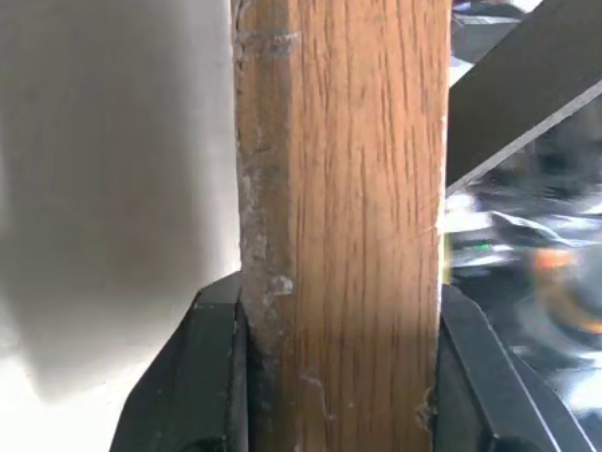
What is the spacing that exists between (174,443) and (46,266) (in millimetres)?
68

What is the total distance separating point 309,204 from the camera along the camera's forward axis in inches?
2.56

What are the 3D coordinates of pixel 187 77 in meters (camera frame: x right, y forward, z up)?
(-0.034, 0.161, 0.045)

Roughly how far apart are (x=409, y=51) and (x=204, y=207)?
0.115m

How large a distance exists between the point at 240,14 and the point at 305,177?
0.022 meters

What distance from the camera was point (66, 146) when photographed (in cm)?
11.6

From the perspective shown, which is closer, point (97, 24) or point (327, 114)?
point (327, 114)

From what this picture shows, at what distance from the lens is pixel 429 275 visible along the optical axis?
2.63 inches

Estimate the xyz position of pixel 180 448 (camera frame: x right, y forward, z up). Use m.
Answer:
(-0.013, 0.056, -0.025)

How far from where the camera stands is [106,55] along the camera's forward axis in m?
0.129

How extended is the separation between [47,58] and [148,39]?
3.8 cm

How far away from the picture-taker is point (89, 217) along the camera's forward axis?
12.2 cm

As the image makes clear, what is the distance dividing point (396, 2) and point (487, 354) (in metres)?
0.044

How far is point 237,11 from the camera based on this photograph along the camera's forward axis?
0.219ft

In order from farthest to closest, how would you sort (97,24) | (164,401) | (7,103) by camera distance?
(97,24) → (7,103) → (164,401)

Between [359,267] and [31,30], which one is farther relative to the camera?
[31,30]

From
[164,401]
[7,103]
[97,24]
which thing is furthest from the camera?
[97,24]

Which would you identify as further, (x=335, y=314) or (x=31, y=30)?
(x=31, y=30)

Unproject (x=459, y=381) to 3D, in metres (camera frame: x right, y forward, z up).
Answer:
(0.019, 0.063, -0.019)

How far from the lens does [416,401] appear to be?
69 millimetres

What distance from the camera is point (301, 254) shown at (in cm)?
6.5

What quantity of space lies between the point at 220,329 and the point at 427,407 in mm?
29

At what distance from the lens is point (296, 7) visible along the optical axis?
64mm
